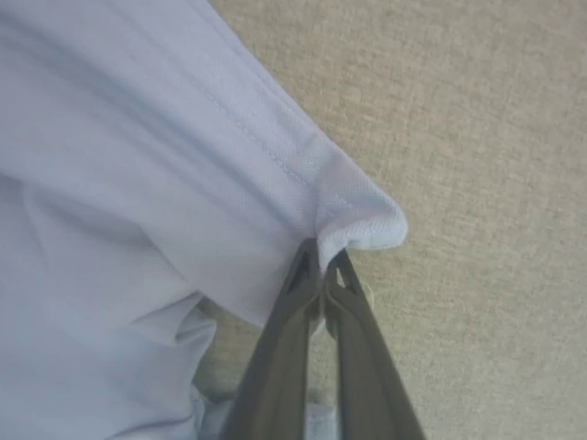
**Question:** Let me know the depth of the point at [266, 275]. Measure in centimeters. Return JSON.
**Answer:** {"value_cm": 10.6}

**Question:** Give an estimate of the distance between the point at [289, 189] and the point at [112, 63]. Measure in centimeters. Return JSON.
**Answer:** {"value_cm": 6.4}

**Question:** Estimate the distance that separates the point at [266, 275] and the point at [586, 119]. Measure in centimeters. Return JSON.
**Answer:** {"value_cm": 13.8}

